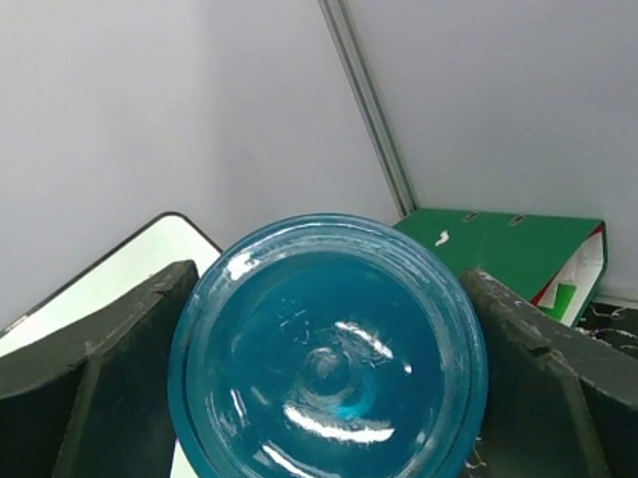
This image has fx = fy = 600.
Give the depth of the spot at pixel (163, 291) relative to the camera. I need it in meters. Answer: 0.126 meters
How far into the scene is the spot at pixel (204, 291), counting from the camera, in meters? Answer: 0.121 meters
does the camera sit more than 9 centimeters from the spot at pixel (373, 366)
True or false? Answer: True
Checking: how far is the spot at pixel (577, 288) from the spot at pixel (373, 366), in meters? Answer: 0.783 meters
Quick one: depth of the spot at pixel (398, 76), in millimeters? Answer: 896 millimeters
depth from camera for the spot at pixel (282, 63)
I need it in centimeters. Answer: 84.3 centimeters
